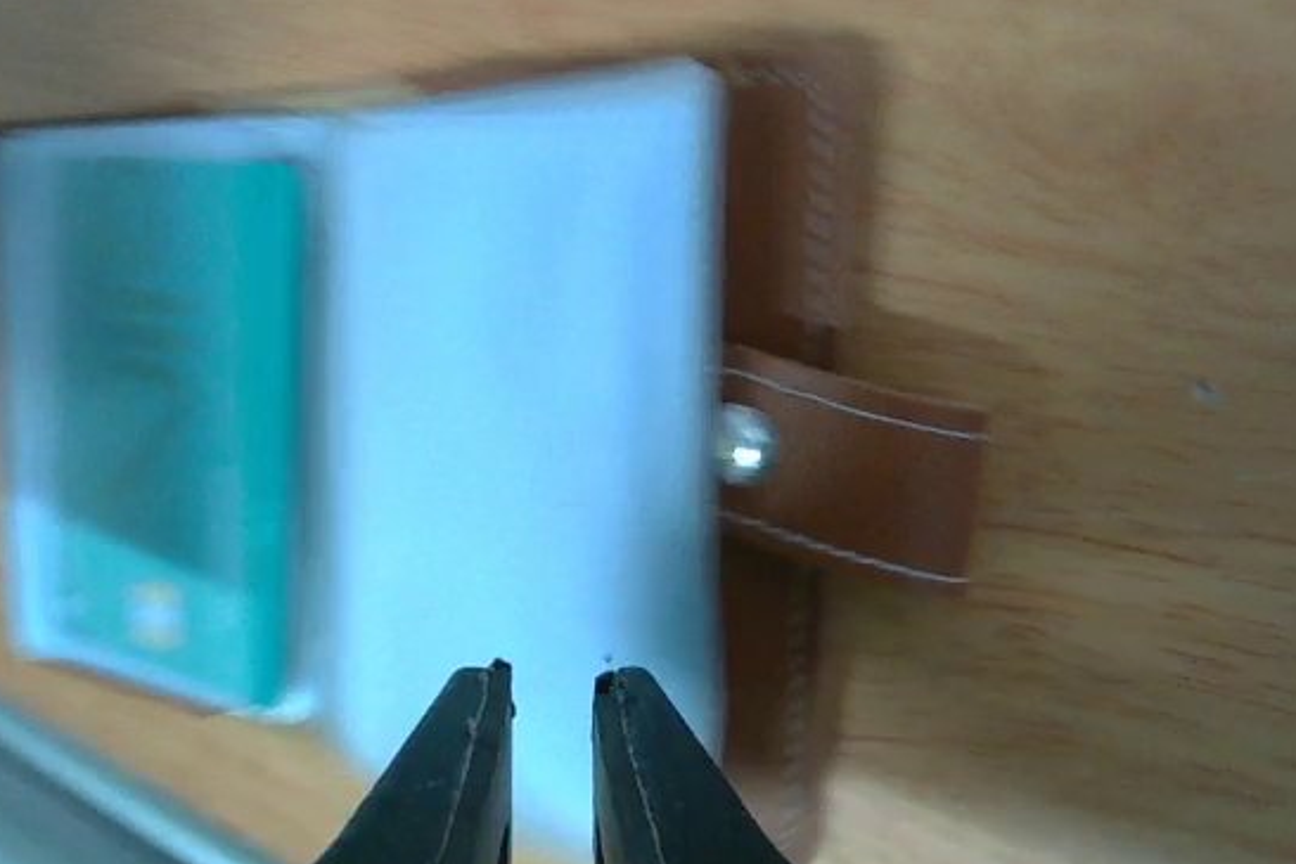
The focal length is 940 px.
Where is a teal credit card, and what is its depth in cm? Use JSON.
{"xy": [176, 320], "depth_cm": 14.6}
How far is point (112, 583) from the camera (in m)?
0.159
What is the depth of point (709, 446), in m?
0.106
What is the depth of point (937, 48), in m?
0.105
